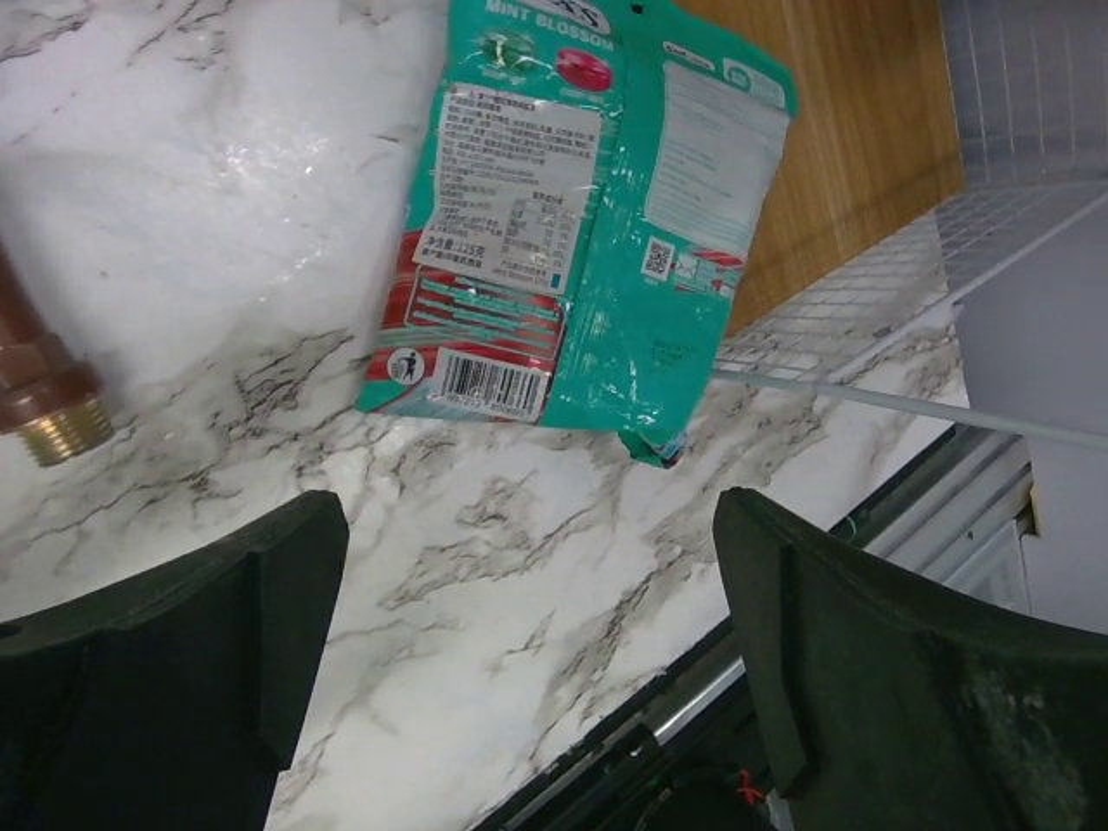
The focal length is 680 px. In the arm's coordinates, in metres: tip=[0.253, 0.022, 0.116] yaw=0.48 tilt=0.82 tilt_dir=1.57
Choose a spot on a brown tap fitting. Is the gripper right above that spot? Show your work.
Brown tap fitting: at (47, 388)
Where the gripper would land: (410, 431)
Error right in the image ≈ -0.099 m
Error up in the image ≈ 0.024 m
Image right, in the arm's axes = (cos(yaw), sin(yaw)) = (cos(0.48), sin(0.48)) = (0.887, 0.462)
Image up, in the arm's axes = (-sin(yaw), cos(yaw)) = (-0.462, 0.887)
Move = error right * image right + error up * image up = -0.099 * (0.887, 0.462) + 0.024 * (-0.462, 0.887) = (-0.099, -0.024) m
New position = tip + move = (0.253, 0.022) + (-0.099, -0.024) = (0.154, -0.002) m
Length of the move = sqrt((-0.099)^2 + (-0.024)^2) = 0.102 m
Lined up (within 0.02 m)? 0.102 >= 0.02, so no
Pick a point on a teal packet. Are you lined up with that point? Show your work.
Teal packet: at (601, 156)
Where the gripper would land: (410, 431)
Error right in the image ≈ 0.054 m
Error up in the image ≈ 0.089 m
Image right, in the arm's axes = (cos(yaw), sin(yaw)) = (cos(0.48), sin(0.48)) = (0.887, 0.462)
Image up, in the arm's axes = (-sin(yaw), cos(yaw)) = (-0.462, 0.887)
Move = error right * image right + error up * image up = 0.054 * (0.887, 0.462) + 0.089 * (-0.462, 0.887) = (0.007, 0.104) m
New position = tip + move = (0.253, 0.022) + (0.007, 0.104) = (0.260, 0.126) m
Length of the move = sqrt(0.007^2 + 0.104^2) = 0.104 m
Lined up (within 0.02 m)? 0.104 >= 0.02, so no
